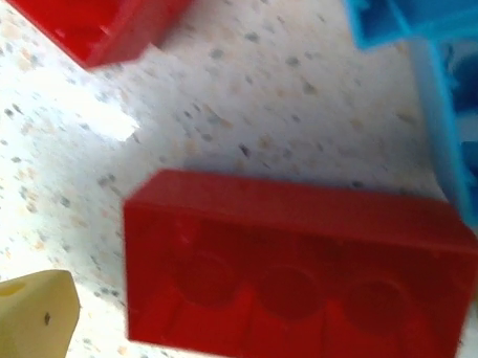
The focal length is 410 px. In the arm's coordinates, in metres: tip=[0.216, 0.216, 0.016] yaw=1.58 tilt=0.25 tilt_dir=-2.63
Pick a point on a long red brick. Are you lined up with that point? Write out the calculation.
Long red brick: at (300, 287)
Where the gripper would land: (276, 290)
Gap right in the picture ≈ 0.006 m
Gap up in the picture ≈ 0.010 m
Picture right, in the arm's axes = (cos(yaw), sin(yaw)) = (cos(1.58), sin(1.58)) = (-0.009, 1.000)
Picture up, in the arm's axes = (-sin(yaw), cos(yaw)) = (-1.000, -0.009)
Move = gap right · picture right + gap up · picture up = 0.006 · (-0.009, 1.000) + 0.010 · (-1.000, -0.009) = (-0.010, 0.006) m
Target = tip + move = (0.216, 0.216) + (-0.010, 0.006) = (0.206, 0.222) m
Length of the move = √((-0.010)² + 0.006²) = 0.012 m
Lined up (within 0.02 m)? 0.012 < 0.02, so yes
